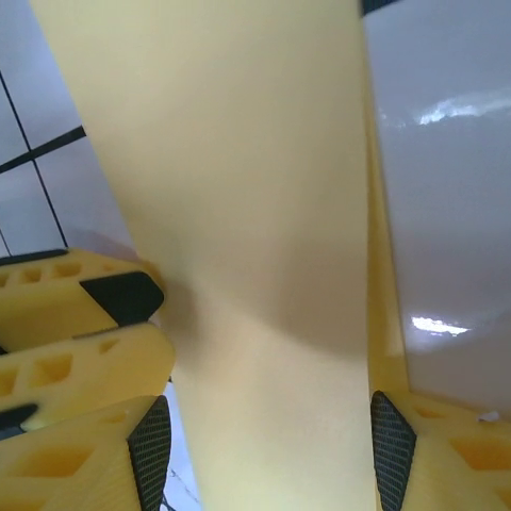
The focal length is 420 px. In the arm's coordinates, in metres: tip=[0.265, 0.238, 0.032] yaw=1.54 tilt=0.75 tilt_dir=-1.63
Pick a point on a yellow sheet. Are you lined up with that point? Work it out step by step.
Yellow sheet: at (221, 106)
Spot straight below the gripper: (325, 368)
Error right in the picture ≈ -0.031 m
Error up in the picture ≈ 0.061 m
Picture right, in the arm's axes = (cos(yaw), sin(yaw)) = (cos(1.54), sin(1.54)) = (0.031, 1.000)
Picture up, in the arm's axes = (-sin(yaw), cos(yaw)) = (-1.000, 0.031)
Move = error right * picture right + error up * picture up = -0.031 * (0.031, 1.000) + 0.061 * (-1.000, 0.031) = (-0.062, -0.029) m
Goal = tip + move = (0.265, 0.238) + (-0.062, -0.029) = (0.203, 0.209) m
Distance to move = sqrt((-0.062)^2 + (-0.029)^2) = 0.068 m
Lined up (within 0.02 m)? 0.068 >= 0.02, so no
